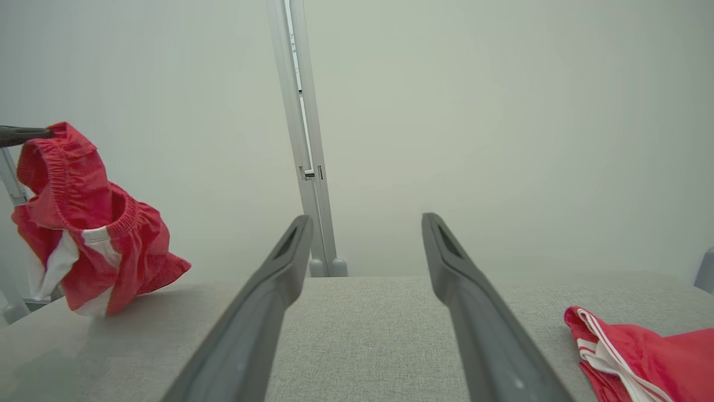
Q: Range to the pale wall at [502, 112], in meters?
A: roughly 0.601 m
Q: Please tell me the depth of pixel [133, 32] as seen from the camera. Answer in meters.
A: roughly 0.654 m
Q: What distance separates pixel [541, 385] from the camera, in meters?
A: roughly 0.053 m
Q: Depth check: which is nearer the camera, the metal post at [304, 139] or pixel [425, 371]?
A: pixel [425, 371]
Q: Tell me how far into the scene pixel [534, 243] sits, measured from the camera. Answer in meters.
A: roughly 0.671 m
